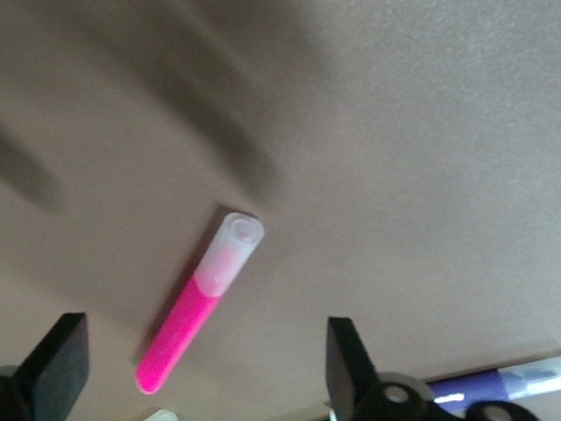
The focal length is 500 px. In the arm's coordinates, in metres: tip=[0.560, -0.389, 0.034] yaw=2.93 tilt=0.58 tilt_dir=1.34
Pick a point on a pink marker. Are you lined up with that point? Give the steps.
Pink marker: at (241, 232)
Spot straight below the gripper: (210, 273)
Error right in the picture ≈ 0.012 m
Error up in the picture ≈ 0.019 m
Picture right, in the arm's axes = (cos(yaw), sin(yaw)) = (cos(2.93), sin(2.93)) = (-0.978, 0.210)
Picture up, in the arm's axes = (-sin(yaw), cos(yaw)) = (-0.210, -0.978)
Move = error right * picture right + error up * picture up = 0.012 * (-0.978, 0.210) + 0.019 * (-0.210, -0.978) = (-0.016, -0.016) m
Target = tip + move = (0.560, -0.389) + (-0.016, -0.016) = (0.544, -0.405) m
Length of the move = sqrt((-0.016)^2 + (-0.016)^2) = 0.023 m
Lined up (within 0.02 m)? 0.023 >= 0.02, so no
